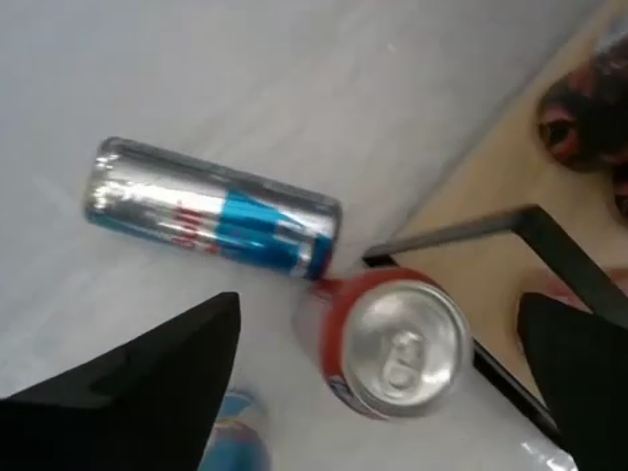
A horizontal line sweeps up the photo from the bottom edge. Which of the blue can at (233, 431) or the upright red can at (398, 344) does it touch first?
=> the blue can
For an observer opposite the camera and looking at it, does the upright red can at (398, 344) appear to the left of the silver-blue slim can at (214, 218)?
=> yes
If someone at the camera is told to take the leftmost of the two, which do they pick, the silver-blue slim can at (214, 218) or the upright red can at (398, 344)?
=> the silver-blue slim can
